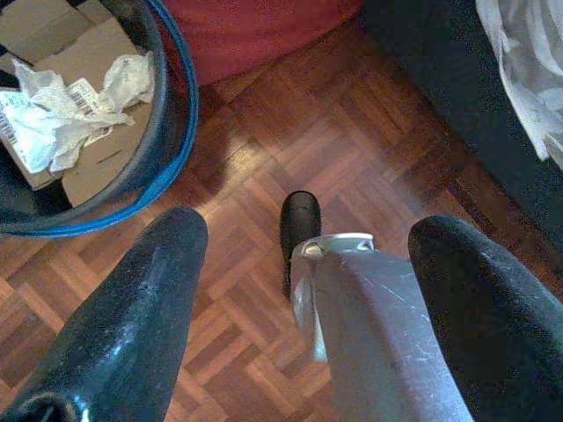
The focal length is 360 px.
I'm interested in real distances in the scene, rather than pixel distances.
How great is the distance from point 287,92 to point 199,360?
1.636 ft

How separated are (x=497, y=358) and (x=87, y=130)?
508 millimetres

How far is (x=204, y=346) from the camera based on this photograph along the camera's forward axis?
62.8 centimetres

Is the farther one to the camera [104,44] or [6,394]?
[6,394]

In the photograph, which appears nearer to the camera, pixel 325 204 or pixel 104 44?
pixel 104 44

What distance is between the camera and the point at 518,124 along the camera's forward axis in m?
0.45

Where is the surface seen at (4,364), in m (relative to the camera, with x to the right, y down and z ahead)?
(-0.484, 0.271, 0.615)

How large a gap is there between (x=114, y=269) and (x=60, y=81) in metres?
0.50

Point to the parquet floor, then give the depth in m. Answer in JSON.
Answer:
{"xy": [352, 141], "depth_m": 0.628}

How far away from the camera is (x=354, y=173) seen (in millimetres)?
629

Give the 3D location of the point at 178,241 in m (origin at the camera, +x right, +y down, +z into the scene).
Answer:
(-0.023, 0.007, 0.079)

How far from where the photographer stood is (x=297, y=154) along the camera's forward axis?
0.62 metres

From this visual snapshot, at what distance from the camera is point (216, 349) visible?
62.9 centimetres

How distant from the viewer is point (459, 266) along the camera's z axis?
0.08 metres

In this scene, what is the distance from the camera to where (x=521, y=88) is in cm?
40.7

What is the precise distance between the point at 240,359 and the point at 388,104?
1.722 feet

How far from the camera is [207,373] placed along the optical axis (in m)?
0.63

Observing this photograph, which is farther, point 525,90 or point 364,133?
point 364,133
